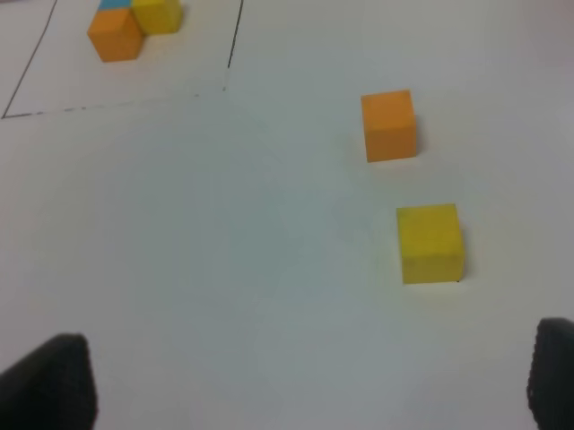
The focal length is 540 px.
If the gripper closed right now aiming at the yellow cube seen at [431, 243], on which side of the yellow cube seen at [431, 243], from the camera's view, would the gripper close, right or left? Left
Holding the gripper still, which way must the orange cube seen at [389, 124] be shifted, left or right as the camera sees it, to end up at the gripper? Left
